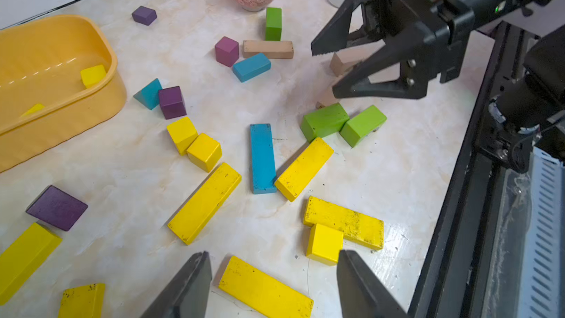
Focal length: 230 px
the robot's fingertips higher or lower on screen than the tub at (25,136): Lower.
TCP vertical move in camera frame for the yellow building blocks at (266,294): Down.
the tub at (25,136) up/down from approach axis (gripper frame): Down: 30mm.
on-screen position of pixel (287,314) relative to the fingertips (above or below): Below.
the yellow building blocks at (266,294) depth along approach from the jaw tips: 73mm.
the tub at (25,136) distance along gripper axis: 165mm.
